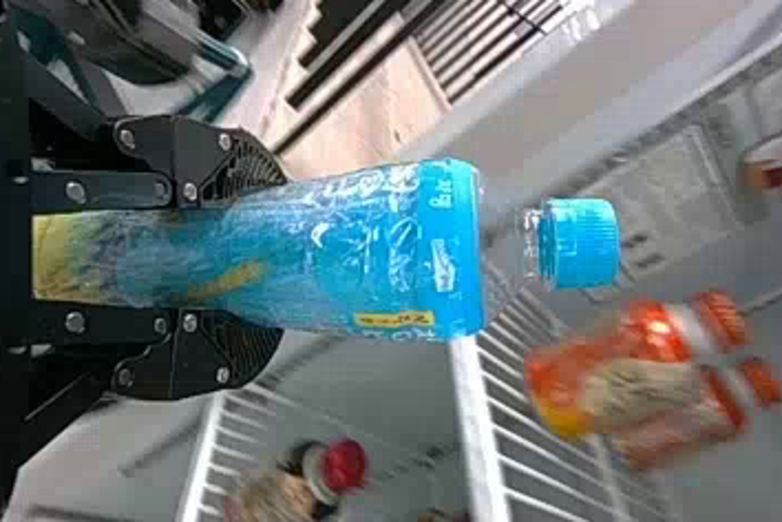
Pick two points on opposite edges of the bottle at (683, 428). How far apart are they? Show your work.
Actual span ≈ 12.4 cm
Edge pixels: (633, 465), (767, 368)
Apparent span = sqrt((767 - 633)^2 + (465 - 368)^2) = 165 px
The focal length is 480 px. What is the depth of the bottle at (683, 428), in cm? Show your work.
Distance from the camera = focal length * actual span / apparent span = 480 * 12.4 / 165 = 36.1 cm
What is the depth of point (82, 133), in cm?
11.2
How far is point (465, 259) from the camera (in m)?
0.106
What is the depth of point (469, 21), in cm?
392.8
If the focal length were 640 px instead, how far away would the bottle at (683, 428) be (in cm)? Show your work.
Distance from the camera = focal length * actual span / apparent span = 640 * 12.4 / 165 = 48.1 cm
